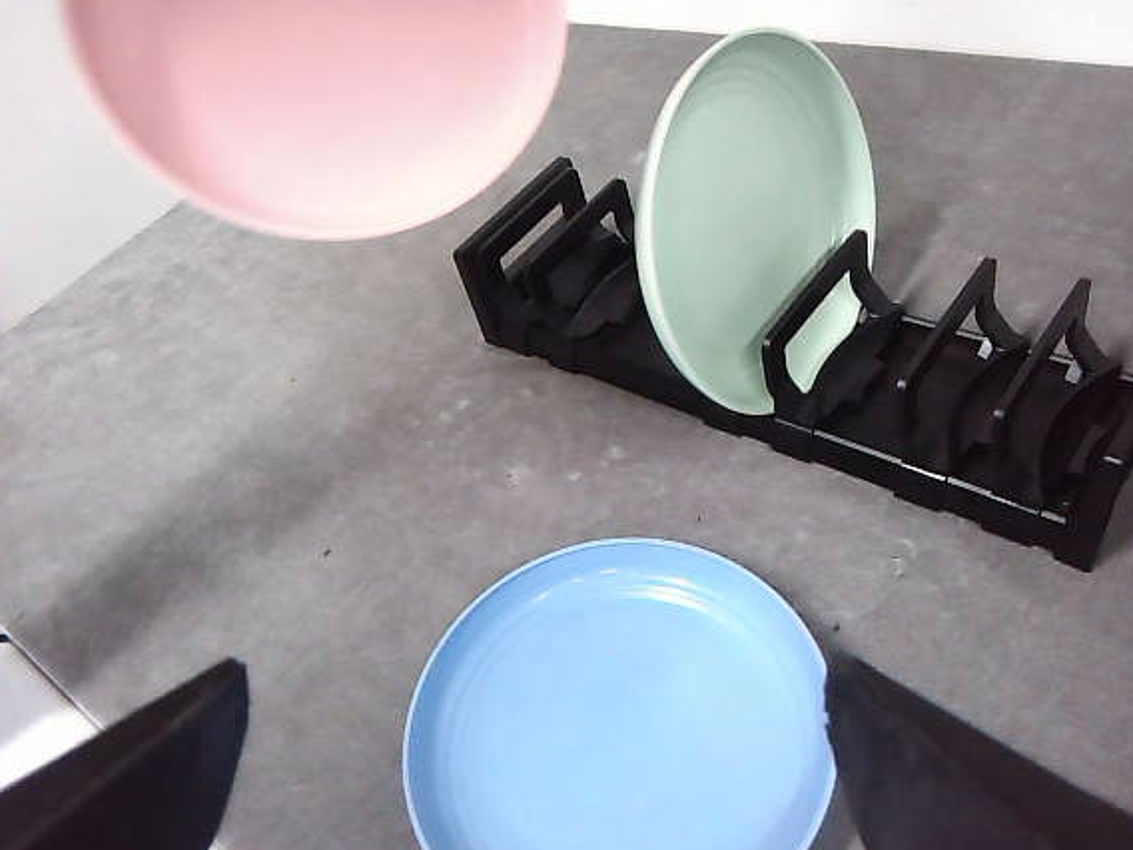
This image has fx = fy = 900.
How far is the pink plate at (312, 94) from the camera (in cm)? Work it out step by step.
Real size ≈ 16.9 cm
Edges: (110, 117), (541, 117)
Apparent size = 541 - 110 = 431 px
Depth = focal length * real size / apparent size = 900 * 16.9 / 431 = 35.3 cm
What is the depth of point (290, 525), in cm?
57.9
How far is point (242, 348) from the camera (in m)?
0.72
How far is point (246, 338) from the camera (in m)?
0.73
